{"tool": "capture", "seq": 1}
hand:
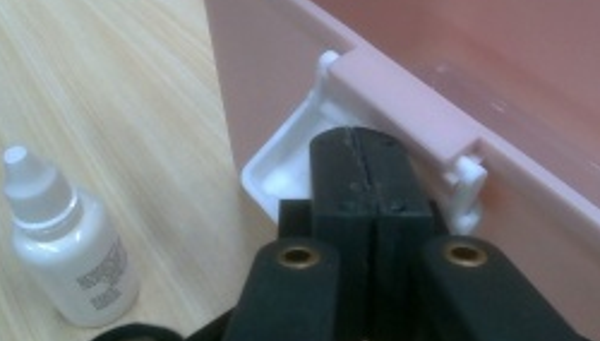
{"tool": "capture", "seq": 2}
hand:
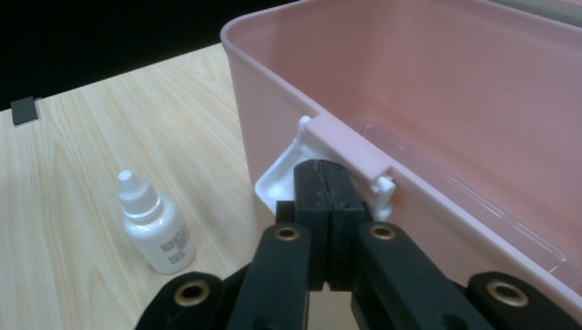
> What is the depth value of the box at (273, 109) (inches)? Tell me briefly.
Close to 4.9 inches.
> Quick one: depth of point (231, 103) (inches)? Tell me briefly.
Depth: 12.7 inches.
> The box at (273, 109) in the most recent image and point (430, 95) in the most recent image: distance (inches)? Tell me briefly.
Straight line: 6.5 inches.
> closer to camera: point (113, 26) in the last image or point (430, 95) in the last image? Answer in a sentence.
It's point (430, 95) in the last image.
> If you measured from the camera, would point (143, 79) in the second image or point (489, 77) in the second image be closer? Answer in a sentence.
The nearer one is point (489, 77) in the second image.
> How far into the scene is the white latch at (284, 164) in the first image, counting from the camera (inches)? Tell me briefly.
Close to 3.9 inches.
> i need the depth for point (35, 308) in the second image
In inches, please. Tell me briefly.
7.3 inches from the camera.
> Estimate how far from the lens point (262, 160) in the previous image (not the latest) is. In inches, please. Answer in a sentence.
The depth is 3.9 inches.
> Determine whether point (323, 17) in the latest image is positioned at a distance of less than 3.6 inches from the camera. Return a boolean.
false
